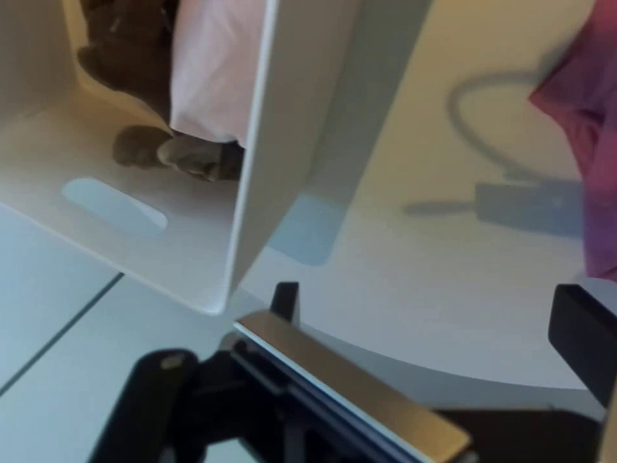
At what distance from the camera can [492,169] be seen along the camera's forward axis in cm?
36.7

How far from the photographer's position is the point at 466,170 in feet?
1.240

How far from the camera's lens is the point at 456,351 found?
537 millimetres

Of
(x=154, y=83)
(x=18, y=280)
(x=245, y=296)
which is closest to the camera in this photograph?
(x=154, y=83)

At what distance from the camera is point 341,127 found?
0.409 meters

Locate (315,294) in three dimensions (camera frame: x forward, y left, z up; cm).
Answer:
(59.1, -1.0, -7.9)

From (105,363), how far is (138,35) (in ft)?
2.057

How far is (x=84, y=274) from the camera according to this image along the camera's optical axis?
35.14 inches

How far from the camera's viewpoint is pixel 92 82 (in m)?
0.506

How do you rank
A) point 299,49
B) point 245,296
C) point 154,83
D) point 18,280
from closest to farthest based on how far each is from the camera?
point 299,49 → point 154,83 → point 245,296 → point 18,280

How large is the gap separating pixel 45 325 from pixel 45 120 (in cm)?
50.3

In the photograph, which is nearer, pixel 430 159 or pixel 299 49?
pixel 299 49

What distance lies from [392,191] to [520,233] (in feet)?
0.384

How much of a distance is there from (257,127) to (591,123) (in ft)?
0.726

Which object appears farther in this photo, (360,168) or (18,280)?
(18,280)

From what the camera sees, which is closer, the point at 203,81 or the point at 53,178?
the point at 203,81

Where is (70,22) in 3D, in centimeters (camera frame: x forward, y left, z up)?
(46.8, 22.6, 20.0)

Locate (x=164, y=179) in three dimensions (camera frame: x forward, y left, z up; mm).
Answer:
(463, 138, 50)

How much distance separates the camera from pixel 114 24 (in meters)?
0.361

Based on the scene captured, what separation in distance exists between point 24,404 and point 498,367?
0.744m

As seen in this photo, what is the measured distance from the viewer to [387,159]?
407 mm

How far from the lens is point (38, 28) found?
0.448m

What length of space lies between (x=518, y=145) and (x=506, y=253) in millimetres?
112
